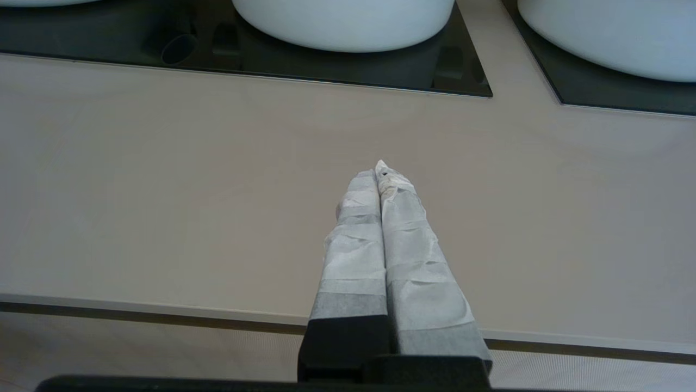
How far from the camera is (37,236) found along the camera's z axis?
0.252 metres

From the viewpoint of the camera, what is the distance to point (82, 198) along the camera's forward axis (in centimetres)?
27.5

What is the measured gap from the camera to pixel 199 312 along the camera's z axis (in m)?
0.226

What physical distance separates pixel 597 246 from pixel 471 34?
342 mm

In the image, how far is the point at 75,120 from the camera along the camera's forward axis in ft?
1.084

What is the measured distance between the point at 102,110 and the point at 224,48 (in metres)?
0.155

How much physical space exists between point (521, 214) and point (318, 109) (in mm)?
217

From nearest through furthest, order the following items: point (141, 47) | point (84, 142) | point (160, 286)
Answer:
point (160, 286), point (84, 142), point (141, 47)

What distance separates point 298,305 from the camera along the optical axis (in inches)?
9.13

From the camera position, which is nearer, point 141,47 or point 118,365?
point 118,365

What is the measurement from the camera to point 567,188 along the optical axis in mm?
313

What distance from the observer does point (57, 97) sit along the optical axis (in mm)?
350

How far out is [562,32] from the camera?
1.473 ft

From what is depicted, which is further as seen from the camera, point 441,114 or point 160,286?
point 441,114

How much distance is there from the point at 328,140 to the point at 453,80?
180 millimetres

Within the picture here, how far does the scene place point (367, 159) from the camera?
0.321 metres

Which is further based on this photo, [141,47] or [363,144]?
[141,47]

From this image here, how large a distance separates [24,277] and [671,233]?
0.487 metres

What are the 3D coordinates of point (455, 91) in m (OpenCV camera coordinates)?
(0.119, -0.120, 0.397)

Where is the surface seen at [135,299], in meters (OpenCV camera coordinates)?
(-0.141, 0.067, 0.228)

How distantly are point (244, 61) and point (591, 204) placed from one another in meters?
0.387

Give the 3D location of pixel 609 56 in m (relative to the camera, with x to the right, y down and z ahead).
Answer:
(0.313, -0.169, 0.420)

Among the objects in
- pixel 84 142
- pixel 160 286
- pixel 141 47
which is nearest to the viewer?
pixel 160 286
